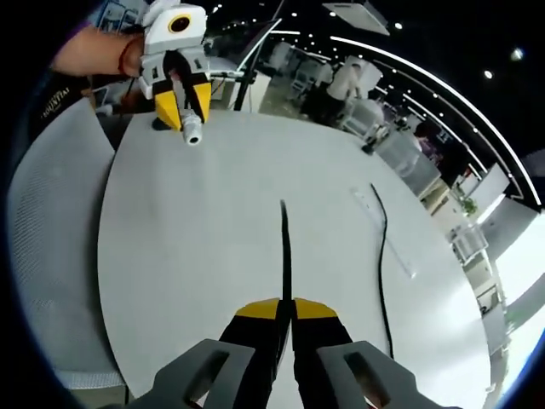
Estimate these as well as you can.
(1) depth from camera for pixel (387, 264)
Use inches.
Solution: 13.5 inches from the camera.
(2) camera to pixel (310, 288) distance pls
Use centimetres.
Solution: Pixel (310, 288) sits about 24.6 centimetres away.
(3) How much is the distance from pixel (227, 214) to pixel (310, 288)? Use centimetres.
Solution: They're about 17.1 centimetres apart.
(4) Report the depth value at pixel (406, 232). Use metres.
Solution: I'd say 0.477 metres.
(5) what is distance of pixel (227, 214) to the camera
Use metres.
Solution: I'd say 0.278 metres.
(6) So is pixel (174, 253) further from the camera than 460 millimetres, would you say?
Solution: no
